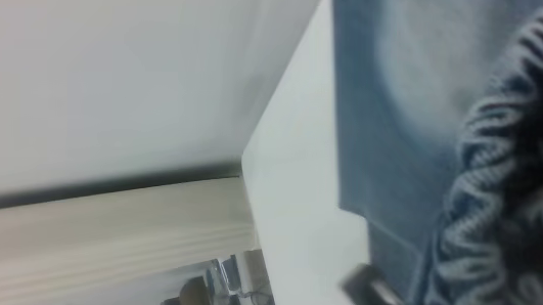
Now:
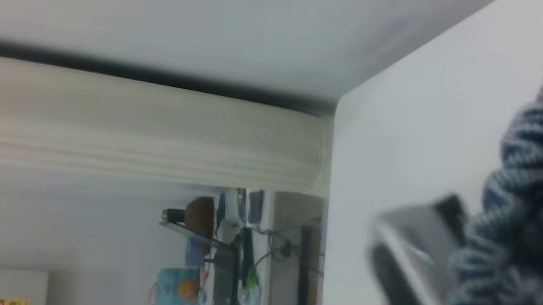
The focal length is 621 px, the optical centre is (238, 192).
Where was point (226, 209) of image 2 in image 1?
[214, 283]
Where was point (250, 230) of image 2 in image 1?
[235, 297]
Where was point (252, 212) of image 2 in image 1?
[230, 280]
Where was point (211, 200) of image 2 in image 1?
[201, 279]
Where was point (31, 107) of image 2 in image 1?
out of view
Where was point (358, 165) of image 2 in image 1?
[269, 212]
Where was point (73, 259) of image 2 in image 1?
out of view
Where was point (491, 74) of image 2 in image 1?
[316, 106]
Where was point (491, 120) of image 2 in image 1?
[328, 145]
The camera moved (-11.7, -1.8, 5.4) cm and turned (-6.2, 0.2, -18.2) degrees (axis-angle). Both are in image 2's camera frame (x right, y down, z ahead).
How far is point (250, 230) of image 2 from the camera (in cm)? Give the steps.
In image 1: (235, 297)
Lens distortion: small
Without the rotation = (235, 297) rotated by (6.2, -0.2, 18.2) degrees = (211, 224)
Shift in x = 211 - 250 = -39 px
Pixels from centre = 211 - 238 = -27 px
Depth = (focal length · move right - pixels from centre · move ahead) / shift = (621 · (-11.7) - (-27) · 5.4) / (-39) = (-7265.7 - (-145.8)) / (-39) = -7119.9 / (-39) = 182.6 cm
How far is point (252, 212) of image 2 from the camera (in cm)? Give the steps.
In image 1: (230, 280)
Lens distortion: small
Without the rotation = (230, 280) rotated by (6.2, -0.2, 18.2) degrees = (212, 206)
Shift in x = 212 - 252 = -40 px
Pixels from centre = 212 - 238 = -26 px
Depth = (focal length · move right - pixels from centre · move ahead) / shift = (621 · (-11.7) - (-26) · 5.4) / (-40) = (-7265.7 - (-140.4)) / (-40) = -7125.3 / (-40) = 178.1 cm
